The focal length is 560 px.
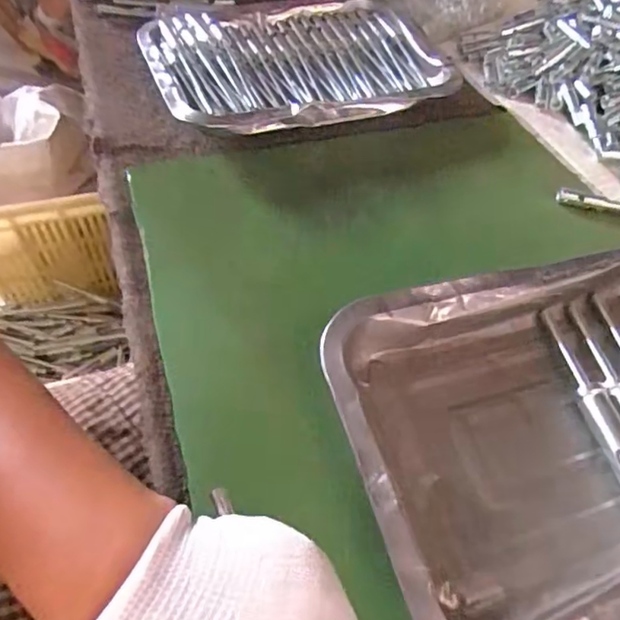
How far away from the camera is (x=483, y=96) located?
51.2cm

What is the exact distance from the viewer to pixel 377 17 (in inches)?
20.97

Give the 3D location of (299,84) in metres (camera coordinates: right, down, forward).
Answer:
(-0.009, -0.208, 0.505)

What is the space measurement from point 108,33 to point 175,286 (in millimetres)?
313

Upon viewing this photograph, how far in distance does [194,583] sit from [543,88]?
1.629 ft

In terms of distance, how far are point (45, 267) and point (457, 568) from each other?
82.3cm

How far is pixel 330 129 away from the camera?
0.463 m

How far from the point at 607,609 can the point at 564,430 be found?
0.336 feet

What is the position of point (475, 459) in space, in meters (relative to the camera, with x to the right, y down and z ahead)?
(0.092, 0.081, 0.314)

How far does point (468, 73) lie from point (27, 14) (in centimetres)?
121.3

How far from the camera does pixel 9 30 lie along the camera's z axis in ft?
4.334

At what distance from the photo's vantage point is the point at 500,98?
0.513 m

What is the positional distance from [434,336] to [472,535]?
11.3 centimetres

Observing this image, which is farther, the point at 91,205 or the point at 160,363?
the point at 91,205

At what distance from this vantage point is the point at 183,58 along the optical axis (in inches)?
18.78

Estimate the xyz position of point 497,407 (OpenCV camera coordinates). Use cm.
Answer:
(11.3, 5.7, 33.8)

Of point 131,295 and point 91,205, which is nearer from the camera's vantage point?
point 131,295

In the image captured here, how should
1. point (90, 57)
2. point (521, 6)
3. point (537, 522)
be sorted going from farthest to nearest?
point (521, 6) → point (90, 57) → point (537, 522)

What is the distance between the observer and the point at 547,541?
0.979ft

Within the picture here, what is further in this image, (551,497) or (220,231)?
(220,231)

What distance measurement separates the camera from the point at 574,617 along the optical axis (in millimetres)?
254

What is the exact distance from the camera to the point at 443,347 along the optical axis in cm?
34.8

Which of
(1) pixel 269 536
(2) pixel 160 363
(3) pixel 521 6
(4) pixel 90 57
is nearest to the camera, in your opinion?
(1) pixel 269 536
